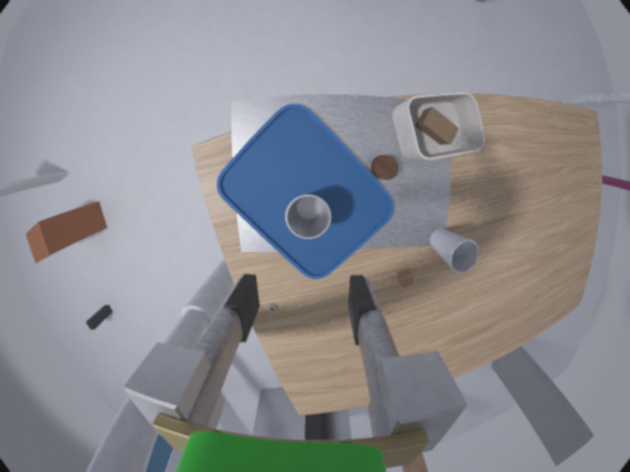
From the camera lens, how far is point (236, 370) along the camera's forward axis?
1.834 metres

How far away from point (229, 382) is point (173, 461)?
3.281 feet

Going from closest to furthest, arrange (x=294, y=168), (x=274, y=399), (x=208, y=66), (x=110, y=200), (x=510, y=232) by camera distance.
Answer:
(x=294, y=168) → (x=510, y=232) → (x=208, y=66) → (x=110, y=200) → (x=274, y=399)

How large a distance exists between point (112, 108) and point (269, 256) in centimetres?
182.5

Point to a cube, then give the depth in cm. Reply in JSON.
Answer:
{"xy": [405, 277], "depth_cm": 50.1}

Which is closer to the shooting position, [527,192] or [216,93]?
[527,192]

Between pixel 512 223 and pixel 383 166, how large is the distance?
425 mm

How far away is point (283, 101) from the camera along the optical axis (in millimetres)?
413

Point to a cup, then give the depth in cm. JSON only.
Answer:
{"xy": [308, 216], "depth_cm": 47.7}

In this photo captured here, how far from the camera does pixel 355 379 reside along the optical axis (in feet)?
2.100

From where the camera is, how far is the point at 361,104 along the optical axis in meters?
0.416

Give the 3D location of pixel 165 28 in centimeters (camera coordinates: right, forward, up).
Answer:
(-104.5, 98.7, 146.0)

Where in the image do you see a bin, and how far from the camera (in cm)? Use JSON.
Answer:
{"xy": [452, 109], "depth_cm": 41.1}

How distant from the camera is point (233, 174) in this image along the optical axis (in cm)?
45.2

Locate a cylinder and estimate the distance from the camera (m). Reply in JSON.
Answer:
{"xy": [385, 167], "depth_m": 0.425}

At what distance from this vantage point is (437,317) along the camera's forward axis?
0.574 metres

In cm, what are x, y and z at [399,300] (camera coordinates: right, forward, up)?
(20.8, 55.2, -15.9)

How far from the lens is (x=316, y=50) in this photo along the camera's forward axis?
3.668 ft

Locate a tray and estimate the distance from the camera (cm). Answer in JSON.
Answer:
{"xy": [298, 169], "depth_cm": 45.2}

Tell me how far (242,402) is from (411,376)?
2.695 metres

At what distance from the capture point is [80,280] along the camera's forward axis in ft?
5.164

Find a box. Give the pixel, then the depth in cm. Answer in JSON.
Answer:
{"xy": [436, 126], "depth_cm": 38.7}

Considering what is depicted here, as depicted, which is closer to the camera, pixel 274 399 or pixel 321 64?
pixel 321 64
